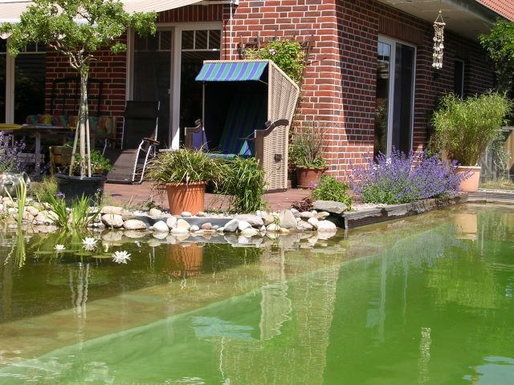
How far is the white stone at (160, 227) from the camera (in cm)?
837.5
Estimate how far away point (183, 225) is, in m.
8.359
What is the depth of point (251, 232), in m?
8.359
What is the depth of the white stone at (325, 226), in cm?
885.2
